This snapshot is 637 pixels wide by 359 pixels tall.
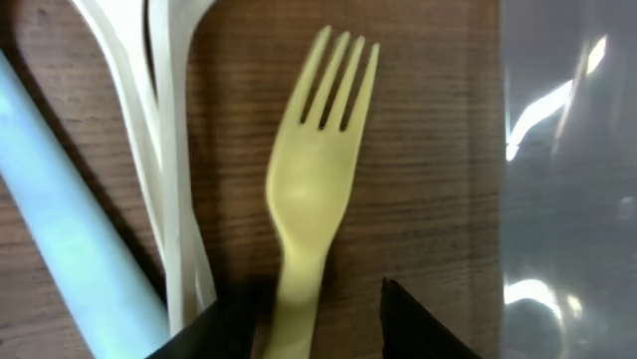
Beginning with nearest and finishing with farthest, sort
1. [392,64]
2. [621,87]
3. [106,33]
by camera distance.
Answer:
1. [106,33]
2. [392,64]
3. [621,87]

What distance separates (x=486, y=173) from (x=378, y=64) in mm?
54

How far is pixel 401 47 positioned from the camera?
0.10 meters

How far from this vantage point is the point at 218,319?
0.07 m

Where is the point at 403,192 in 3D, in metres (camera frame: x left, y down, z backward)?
(-0.027, 0.004, -0.106)

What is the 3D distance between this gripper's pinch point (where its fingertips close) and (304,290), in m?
0.004

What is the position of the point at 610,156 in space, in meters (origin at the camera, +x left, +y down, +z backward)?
(-0.113, -0.009, -0.124)

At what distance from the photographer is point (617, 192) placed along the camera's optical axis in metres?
0.13

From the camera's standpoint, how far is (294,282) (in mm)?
96

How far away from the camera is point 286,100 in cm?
9.2

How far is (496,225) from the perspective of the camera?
117mm

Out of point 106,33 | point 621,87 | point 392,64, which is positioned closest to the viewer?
point 106,33

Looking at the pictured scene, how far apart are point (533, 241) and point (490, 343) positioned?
0.04m

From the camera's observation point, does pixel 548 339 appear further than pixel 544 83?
Yes

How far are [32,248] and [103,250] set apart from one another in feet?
0.06

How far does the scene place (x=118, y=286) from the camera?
8.4 centimetres

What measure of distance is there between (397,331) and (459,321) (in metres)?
0.06

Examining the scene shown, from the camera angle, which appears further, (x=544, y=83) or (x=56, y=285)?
(x=544, y=83)

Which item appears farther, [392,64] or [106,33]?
[392,64]

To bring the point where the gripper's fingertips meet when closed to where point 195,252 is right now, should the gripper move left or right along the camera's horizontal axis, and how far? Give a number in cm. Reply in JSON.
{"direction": "left", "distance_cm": 3.3}

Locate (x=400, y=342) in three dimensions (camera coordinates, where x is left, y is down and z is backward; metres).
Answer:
(-0.019, 0.037, -0.074)

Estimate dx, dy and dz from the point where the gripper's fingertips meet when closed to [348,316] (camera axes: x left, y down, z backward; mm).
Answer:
(-11, 12, -14)

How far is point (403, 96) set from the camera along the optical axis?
10.0cm

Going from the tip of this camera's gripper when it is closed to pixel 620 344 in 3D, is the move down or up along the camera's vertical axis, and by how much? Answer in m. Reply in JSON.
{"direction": "down", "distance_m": 0.040}

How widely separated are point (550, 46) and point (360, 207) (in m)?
0.09

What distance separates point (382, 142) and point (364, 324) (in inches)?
2.46

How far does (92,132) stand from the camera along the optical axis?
0.08 m
